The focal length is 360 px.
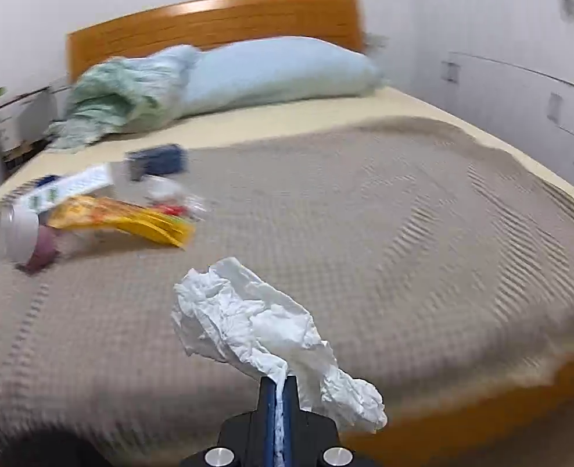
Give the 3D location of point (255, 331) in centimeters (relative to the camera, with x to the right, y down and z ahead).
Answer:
(-1.2, 3.7, 13.3)

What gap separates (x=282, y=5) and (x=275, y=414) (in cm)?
221.9

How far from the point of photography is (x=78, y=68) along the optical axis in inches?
67.76

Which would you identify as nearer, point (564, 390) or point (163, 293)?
point (163, 293)

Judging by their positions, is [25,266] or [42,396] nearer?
[42,396]

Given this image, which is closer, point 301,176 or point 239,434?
point 239,434

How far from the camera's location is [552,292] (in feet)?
1.261

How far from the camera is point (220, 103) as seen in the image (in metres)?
1.385

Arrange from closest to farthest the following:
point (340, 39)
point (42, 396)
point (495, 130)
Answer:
point (42, 396)
point (495, 130)
point (340, 39)

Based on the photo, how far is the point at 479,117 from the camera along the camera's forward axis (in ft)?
5.415

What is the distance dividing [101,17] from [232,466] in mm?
2362

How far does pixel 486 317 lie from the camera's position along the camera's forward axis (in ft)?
1.180

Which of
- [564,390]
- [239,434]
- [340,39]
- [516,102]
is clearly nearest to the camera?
[239,434]

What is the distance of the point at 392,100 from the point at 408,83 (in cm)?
96.2

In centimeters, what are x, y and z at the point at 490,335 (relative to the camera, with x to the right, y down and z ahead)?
(23.2, 10.6, 34.8)

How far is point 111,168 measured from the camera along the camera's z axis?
88.4 centimetres

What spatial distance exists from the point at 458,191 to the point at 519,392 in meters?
0.387

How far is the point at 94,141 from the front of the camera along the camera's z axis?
48.23 inches

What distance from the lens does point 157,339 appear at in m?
0.348

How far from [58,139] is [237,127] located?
0.768 metres

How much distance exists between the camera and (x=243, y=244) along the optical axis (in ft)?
1.646

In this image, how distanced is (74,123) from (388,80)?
189.5cm

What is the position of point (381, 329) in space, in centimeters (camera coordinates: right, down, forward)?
(10.0, 9.8, 35.6)
